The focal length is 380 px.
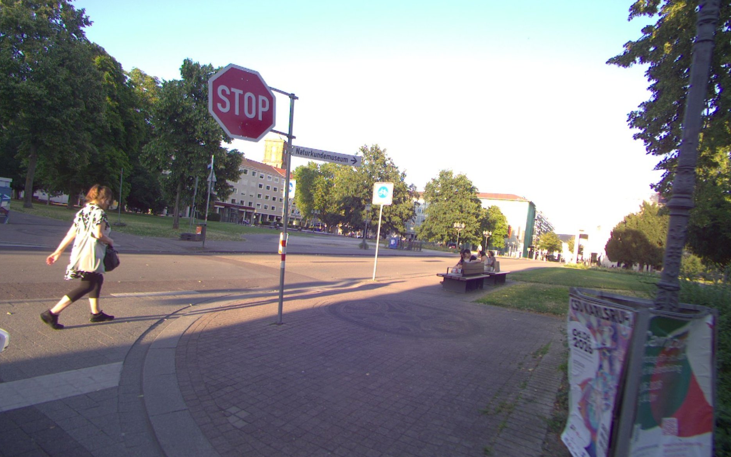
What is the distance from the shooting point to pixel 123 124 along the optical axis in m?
37.9

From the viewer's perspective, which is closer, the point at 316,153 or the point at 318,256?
the point at 316,153

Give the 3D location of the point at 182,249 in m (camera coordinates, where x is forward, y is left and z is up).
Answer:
(15.10, 7.15, -0.81)

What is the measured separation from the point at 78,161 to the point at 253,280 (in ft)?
80.8

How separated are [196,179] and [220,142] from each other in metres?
2.35

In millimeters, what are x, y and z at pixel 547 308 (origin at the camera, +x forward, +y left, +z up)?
(8599, -4123, -1741)

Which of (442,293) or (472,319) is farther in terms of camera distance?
(442,293)

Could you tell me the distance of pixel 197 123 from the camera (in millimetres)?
20831

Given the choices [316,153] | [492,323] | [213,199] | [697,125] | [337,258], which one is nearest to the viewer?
[697,125]

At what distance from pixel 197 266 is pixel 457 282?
7.25m

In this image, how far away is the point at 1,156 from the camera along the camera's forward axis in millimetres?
44513

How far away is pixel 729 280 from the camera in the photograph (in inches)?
151

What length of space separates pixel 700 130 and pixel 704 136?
5 cm

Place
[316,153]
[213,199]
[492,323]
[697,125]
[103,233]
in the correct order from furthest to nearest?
[213,199]
[492,323]
[316,153]
[103,233]
[697,125]

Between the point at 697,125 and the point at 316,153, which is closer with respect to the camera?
the point at 697,125

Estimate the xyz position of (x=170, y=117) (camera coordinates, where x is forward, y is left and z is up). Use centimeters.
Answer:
(2099, 1050, 575)

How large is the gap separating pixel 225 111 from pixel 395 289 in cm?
694

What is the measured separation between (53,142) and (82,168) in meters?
5.11

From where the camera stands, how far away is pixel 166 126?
67.5ft

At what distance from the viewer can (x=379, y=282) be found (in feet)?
37.6

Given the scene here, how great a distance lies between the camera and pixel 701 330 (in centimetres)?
188

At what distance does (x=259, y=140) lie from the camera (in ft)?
16.8

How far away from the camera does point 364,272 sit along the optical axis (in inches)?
574
